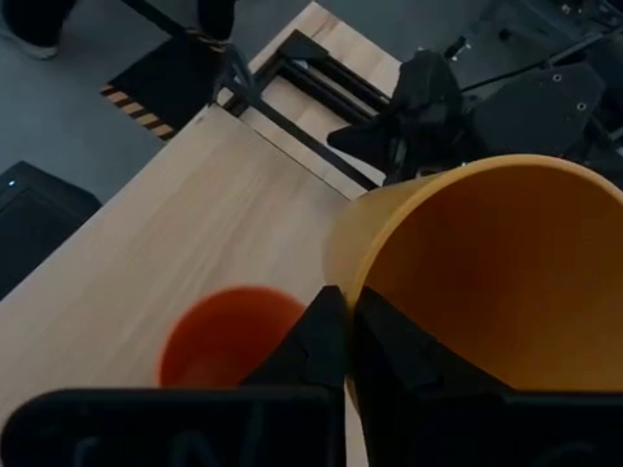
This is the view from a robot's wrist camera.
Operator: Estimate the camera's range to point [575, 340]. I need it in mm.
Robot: 126
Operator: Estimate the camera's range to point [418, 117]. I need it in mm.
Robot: 319
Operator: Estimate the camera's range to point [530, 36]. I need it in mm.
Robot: 2485
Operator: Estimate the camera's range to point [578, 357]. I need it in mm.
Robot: 123
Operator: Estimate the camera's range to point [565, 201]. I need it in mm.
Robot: 118
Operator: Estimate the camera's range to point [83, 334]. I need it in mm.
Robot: 378
